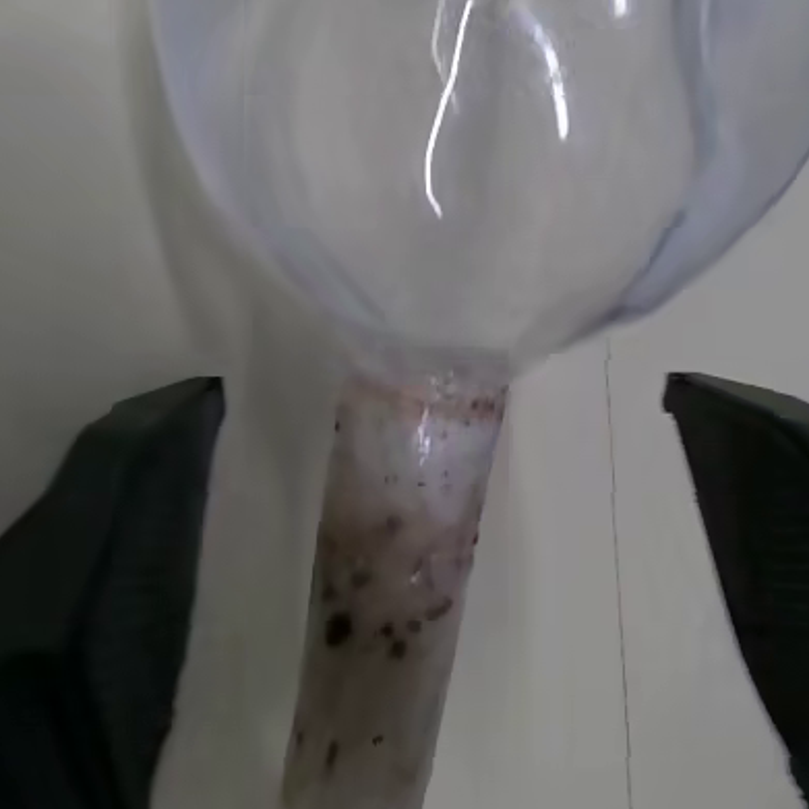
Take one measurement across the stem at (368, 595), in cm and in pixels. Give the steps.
Actual size ≈ 1.8 cm
Endpoints: (311, 587), (462, 610)
Size in pixels = sqrt((462 - 311)^2 + (610 - 587)^2) = 153 px
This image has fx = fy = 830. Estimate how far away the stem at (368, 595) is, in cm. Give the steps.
Distance = focal length * actual size / size in pixels = 830 * 1.8 / 153 = 9.8 cm
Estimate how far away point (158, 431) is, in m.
0.08
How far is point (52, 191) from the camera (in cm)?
9.1
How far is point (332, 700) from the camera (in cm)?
9.2
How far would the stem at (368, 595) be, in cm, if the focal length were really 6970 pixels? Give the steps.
Distance = focal length * actual size / size in pixels = 6970 * 1.8 / 153 = 82.0 cm
